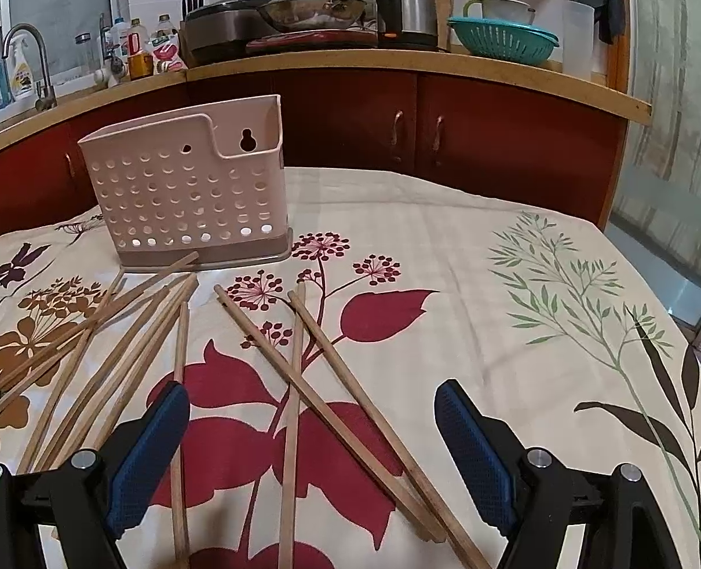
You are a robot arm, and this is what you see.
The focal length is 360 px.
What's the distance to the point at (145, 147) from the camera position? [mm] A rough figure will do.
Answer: 242 mm
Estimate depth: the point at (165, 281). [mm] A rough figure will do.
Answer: 307 mm
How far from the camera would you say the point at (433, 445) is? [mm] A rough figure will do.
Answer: 183 mm
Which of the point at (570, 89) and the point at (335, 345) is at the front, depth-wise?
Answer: the point at (335, 345)
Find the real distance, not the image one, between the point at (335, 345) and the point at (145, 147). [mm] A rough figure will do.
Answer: 220 mm
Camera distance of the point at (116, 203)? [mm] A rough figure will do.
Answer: 272 mm
